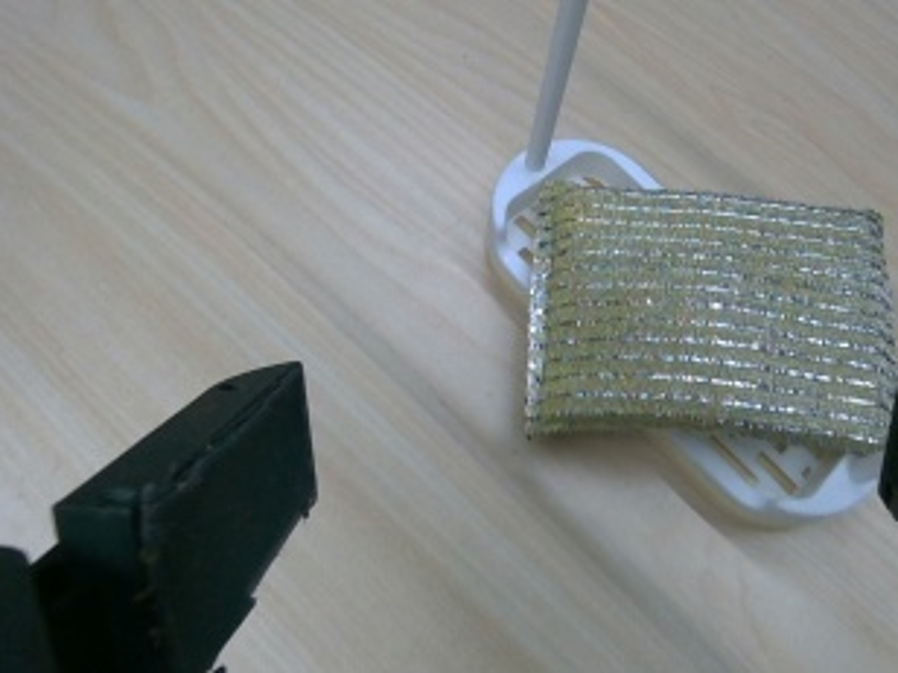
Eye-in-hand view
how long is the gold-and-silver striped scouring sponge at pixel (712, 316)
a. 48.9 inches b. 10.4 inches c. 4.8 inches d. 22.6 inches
c.

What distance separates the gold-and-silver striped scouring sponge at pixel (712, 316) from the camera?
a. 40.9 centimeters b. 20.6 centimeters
b.

